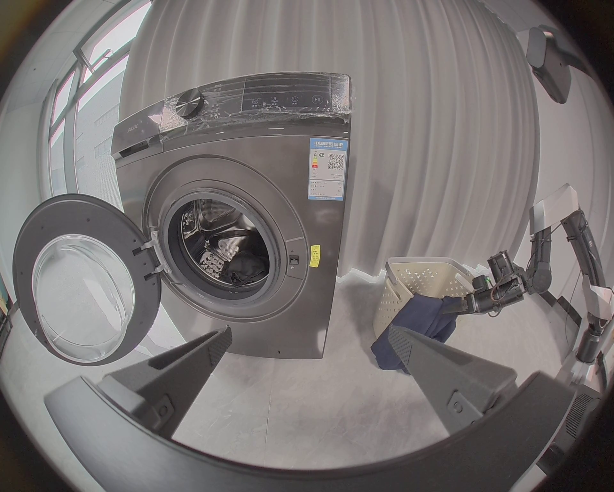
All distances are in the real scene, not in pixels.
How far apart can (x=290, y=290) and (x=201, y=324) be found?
36.9 cm

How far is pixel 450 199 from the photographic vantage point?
32.32 inches

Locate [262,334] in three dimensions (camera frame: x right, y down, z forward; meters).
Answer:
(-0.144, 0.287, 0.486)

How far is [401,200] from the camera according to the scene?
0.864 metres

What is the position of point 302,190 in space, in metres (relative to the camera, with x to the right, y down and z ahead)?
(-0.009, -0.101, 0.295)

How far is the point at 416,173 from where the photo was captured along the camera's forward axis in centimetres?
77.9

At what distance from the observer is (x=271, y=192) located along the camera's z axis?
30.1 centimetres

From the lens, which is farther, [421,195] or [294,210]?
[421,195]

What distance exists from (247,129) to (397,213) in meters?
0.892

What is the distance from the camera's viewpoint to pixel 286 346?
515 mm

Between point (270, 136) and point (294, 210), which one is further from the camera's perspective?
point (294, 210)

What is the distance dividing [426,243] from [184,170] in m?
1.254

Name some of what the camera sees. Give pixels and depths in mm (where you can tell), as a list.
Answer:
- blue label [328,168]: 276 mm
- round door [82,275]

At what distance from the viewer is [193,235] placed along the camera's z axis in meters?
0.606

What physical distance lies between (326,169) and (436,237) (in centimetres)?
106.8

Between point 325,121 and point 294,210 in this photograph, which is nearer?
point 325,121

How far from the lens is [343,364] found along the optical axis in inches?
21.83

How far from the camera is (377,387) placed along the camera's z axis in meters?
0.458
